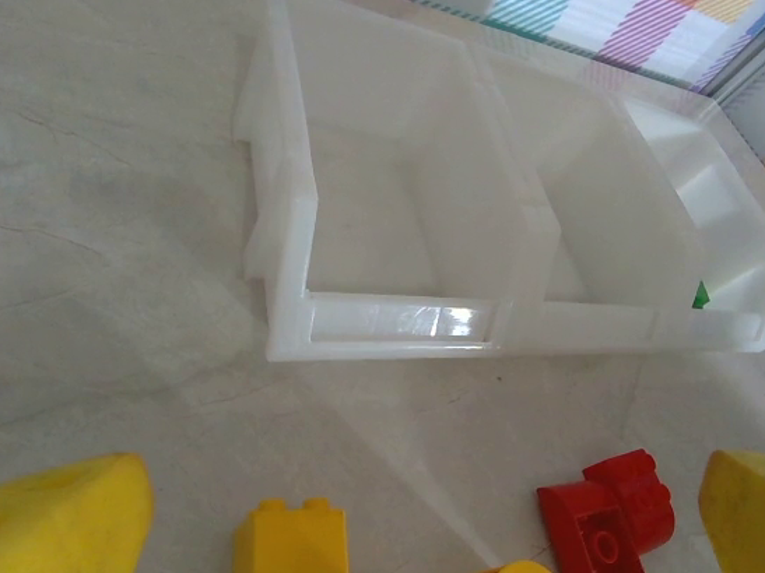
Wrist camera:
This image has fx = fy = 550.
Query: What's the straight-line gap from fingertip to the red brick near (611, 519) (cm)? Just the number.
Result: 20.5
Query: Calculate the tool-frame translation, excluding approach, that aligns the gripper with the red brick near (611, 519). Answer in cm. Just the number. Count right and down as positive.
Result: (9.1, 14.5)
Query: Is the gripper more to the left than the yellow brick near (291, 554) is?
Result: no
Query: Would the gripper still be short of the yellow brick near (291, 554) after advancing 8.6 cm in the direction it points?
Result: no
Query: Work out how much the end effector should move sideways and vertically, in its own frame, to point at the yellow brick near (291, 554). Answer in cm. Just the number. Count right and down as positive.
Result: (-4.2, 8.6)
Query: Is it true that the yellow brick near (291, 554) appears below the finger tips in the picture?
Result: yes
